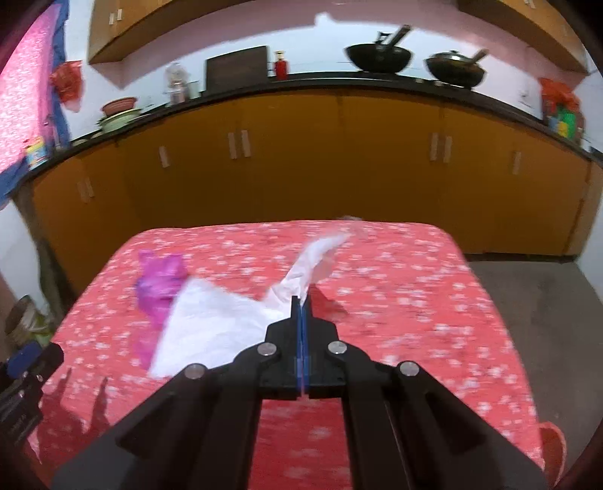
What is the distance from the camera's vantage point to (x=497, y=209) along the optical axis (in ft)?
2.508

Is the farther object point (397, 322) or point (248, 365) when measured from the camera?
point (397, 322)

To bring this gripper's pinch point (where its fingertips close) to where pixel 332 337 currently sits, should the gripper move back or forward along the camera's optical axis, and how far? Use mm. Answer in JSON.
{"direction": "back", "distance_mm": 41}

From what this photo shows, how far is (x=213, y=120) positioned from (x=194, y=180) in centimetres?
29.7

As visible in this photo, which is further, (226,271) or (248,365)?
(226,271)

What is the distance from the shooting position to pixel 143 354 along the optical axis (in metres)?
0.171

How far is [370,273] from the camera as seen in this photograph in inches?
9.84

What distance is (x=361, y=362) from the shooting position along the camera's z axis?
0.071 metres

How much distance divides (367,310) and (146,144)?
118.5cm

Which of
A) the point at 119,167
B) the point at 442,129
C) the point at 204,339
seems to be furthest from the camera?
the point at 119,167

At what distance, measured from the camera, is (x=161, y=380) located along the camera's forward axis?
150 millimetres

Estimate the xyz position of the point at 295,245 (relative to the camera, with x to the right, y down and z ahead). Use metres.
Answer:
(-0.006, -0.001, 0.302)

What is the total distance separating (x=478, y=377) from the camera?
128 millimetres

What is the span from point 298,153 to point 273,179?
0.149 meters

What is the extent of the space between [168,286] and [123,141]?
121.1 cm

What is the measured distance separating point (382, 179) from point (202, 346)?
843mm

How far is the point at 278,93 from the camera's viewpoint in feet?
2.280

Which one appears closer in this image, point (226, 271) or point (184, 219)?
point (226, 271)

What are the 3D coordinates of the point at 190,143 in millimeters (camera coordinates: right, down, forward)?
(-469, -441, 843)

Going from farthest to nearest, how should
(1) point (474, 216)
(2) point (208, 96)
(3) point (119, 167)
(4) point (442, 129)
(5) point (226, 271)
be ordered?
1. (3) point (119, 167)
2. (1) point (474, 216)
3. (2) point (208, 96)
4. (4) point (442, 129)
5. (5) point (226, 271)

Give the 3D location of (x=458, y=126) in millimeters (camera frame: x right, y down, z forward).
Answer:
(592, -447, 629)

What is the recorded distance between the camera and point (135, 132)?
2.723ft

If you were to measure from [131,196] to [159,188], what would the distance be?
0.258m

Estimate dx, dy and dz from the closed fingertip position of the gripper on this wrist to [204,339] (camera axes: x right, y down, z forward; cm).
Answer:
(-7.2, 3.3, 2.3)

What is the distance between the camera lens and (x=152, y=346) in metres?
0.180

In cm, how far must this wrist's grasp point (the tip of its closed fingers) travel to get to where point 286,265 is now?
14.5

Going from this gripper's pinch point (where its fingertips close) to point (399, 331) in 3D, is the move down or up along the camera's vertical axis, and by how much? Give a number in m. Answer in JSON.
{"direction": "down", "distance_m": 0.041}
